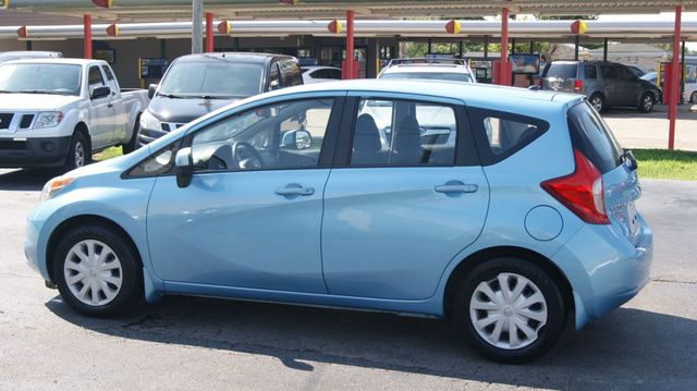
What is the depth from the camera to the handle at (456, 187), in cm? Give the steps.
Edges: (434, 188), (478, 187)
True size parallel to the image plane: about 23.6 cm
Size in pixels = sqrt((478 - 434)^2 + (188 - 187)^2) = 44 px
Focal length: about 960 px
Distance from the camera = focal length * true size / size in pixels = 960 * 23.6 / 44 = 514.9 cm
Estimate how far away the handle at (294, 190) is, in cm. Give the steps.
Edges: (274, 191), (315, 190)
True size parallel to the image plane: about 22.8 cm
Size in pixels = sqrt((315 - 274)^2 + (191 - 190)^2) = 41 px
Distance from the camera = focal length * true size / size in pixels = 960 * 22.8 / 41 = 533.9 cm
